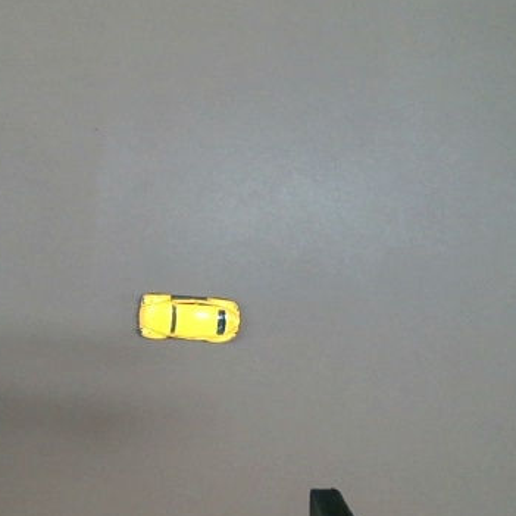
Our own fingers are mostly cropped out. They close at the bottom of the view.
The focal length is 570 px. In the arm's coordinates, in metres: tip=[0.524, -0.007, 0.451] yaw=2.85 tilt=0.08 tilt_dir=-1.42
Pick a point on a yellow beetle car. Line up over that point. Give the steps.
Yellow beetle car: pixel (166, 315)
Spot straight below the gripper: (180, 331)
Offset right in the image ≈ -0.013 m
Offset up in the image ≈ 0.017 m
Image right, in the arm's axes = (cos(yaw), sin(yaw)) = (cos(2.85), sin(2.85)) = (-0.958, 0.287)
Image up, in the arm's axes = (-sin(yaw), cos(yaw)) = (-0.287, -0.958)
Move = offset right · image right + offset up · image up = -0.013 · (-0.958, 0.287) + 0.017 · (-0.287, -0.958) = (0.008, -0.020) m
New position = tip + move = (0.524, -0.007) + (0.008, -0.020) = (0.532, -0.027) m
Length of the move = √(0.008² + (-0.020)²) = 0.022 m
Lined up to begin with (within 0.02 m)? 0.022 ≥ 0.02, so no
